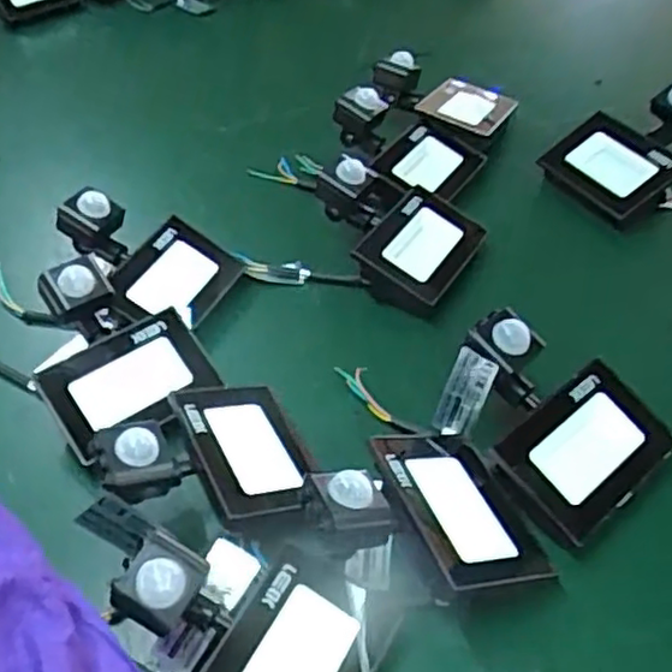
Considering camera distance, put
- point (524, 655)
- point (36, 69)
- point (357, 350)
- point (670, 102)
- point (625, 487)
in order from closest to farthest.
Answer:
point (524, 655) → point (625, 487) → point (357, 350) → point (670, 102) → point (36, 69)

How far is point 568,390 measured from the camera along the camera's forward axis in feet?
1.640

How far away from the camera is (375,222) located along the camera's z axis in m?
0.638

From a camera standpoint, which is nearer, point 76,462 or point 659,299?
point 76,462

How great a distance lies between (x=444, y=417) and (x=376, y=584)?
0.430 ft

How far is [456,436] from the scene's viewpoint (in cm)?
50.8

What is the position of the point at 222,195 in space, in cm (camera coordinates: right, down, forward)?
(-11.0, -13.6, 77.2)

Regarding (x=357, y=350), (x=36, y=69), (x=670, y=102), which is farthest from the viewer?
(x=36, y=69)

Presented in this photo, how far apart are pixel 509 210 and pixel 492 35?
1.069 ft

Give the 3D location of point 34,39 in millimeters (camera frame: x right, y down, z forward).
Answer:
(-398, -391, 1049)

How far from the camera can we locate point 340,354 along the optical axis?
601mm

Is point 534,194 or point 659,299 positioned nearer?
point 659,299

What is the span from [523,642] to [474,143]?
1.499ft

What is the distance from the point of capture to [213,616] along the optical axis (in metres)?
0.405

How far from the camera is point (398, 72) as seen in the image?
2.530 ft

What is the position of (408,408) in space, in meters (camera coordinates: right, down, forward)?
(0.049, 0.049, 0.540)

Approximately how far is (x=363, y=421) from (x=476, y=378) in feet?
0.305

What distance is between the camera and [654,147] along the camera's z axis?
676 millimetres

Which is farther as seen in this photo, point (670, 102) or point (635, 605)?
point (670, 102)

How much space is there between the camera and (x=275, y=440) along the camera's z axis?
51.5 centimetres

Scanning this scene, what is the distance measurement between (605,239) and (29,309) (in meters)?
0.471

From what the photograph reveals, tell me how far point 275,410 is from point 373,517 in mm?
144

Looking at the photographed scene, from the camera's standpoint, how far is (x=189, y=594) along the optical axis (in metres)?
0.384
